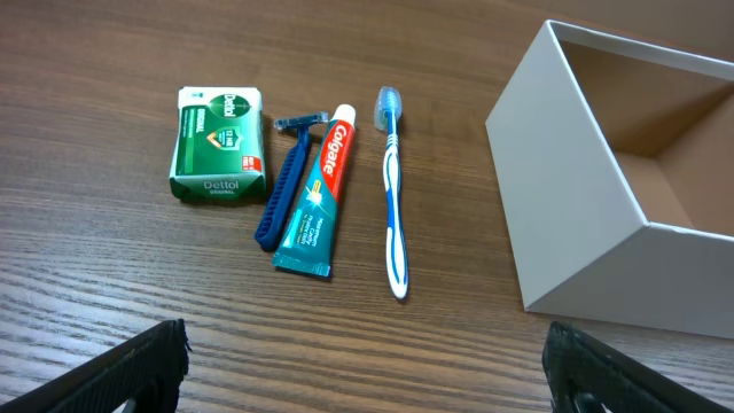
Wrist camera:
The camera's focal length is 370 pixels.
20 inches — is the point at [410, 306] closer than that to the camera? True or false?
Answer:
true
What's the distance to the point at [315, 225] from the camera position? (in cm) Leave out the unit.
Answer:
23.5
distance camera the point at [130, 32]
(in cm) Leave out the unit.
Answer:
33.3
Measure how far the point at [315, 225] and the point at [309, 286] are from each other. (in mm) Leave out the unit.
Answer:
38
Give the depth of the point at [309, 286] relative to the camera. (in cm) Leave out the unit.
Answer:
22.5
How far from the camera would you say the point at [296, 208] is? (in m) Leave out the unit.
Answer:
0.240
